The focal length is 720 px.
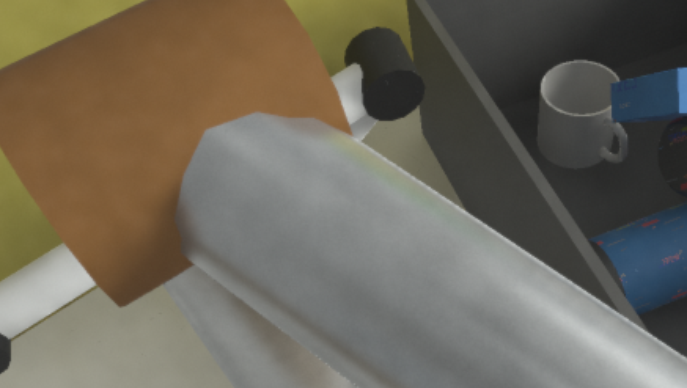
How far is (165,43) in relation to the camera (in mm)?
287

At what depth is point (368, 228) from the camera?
26.2cm

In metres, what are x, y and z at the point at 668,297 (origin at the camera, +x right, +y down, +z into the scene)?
(0.315, 0.100, 0.667)

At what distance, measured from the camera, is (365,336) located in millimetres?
257

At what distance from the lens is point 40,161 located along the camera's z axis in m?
0.270

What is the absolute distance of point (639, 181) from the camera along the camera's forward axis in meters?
0.816

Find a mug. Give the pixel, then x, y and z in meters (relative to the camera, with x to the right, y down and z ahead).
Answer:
(579, 132), at (0.265, -0.068, 0.798)

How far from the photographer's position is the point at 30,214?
811mm

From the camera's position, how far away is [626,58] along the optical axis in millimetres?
929

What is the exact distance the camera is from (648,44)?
92.2 centimetres
